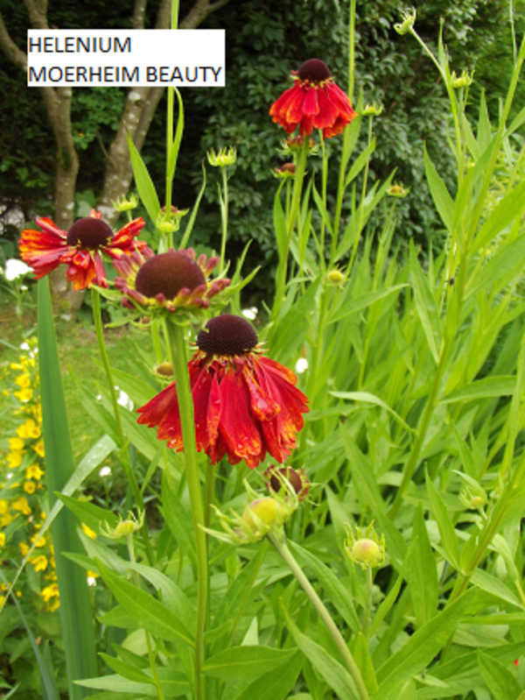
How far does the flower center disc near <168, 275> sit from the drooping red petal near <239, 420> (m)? 0.053 metres
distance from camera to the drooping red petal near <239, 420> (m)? 0.221 metres
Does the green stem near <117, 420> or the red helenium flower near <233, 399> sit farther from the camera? The green stem
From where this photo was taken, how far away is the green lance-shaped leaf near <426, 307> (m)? 0.317 metres
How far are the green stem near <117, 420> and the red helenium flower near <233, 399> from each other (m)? 0.087 metres
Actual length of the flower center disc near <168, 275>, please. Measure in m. 0.017 metres
